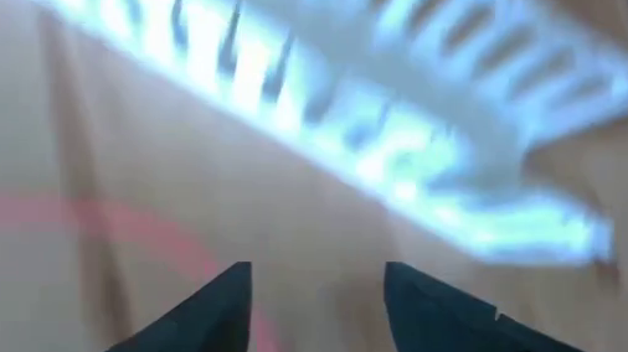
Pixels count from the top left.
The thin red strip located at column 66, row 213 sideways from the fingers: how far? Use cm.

It comes to 7.3 cm left.

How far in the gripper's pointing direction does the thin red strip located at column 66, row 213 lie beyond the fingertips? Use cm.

1.5 cm ahead.

